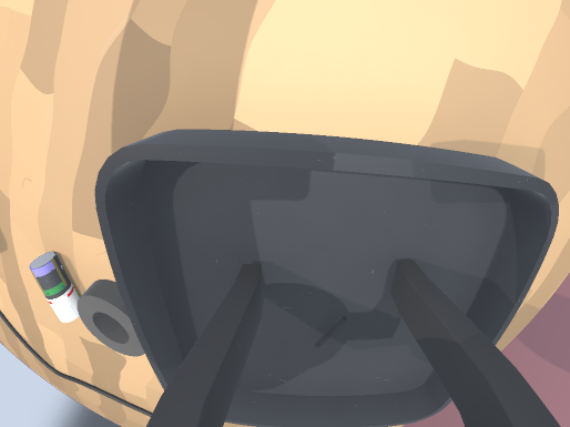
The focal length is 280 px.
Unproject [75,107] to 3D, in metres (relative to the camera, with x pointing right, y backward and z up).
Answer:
(-0.117, -0.118, 0.056)

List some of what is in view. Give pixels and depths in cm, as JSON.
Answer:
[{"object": "battery", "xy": [56, 285], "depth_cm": 15.2}, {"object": "tray", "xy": [317, 260], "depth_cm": 14.2}]

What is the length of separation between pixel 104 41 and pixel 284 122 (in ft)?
0.342

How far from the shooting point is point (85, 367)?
0.241 metres

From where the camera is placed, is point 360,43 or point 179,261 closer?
point 360,43

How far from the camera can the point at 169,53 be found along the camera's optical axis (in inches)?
4.17

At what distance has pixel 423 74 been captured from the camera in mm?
102

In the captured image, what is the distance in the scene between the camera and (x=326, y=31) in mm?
99

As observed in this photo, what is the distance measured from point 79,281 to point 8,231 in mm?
95

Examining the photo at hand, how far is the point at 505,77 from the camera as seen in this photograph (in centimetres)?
9.6

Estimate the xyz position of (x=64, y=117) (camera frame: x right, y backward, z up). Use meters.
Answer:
(-0.128, -0.120, 0.052)

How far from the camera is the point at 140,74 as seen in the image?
11.0cm

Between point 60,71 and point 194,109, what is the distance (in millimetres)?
94

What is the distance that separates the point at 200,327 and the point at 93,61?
0.172m

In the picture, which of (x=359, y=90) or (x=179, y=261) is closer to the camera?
(x=359, y=90)

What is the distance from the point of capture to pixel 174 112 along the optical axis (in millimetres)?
118

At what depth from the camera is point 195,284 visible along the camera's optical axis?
0.510ft
